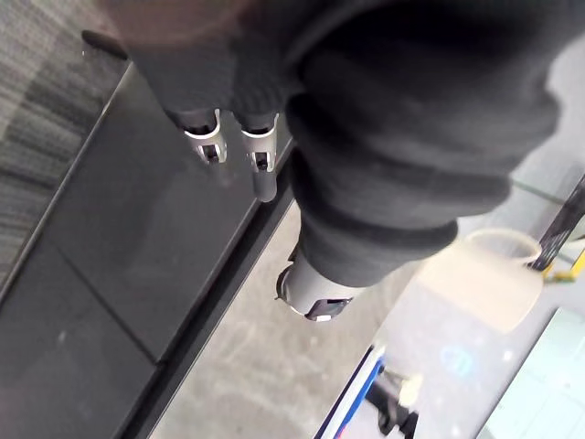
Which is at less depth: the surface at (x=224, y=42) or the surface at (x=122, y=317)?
the surface at (x=224, y=42)
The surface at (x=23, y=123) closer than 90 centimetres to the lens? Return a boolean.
true
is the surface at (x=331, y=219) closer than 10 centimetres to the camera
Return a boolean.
true
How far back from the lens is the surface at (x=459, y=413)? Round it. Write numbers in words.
sixty centimetres
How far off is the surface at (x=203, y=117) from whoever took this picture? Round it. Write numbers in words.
ten centimetres
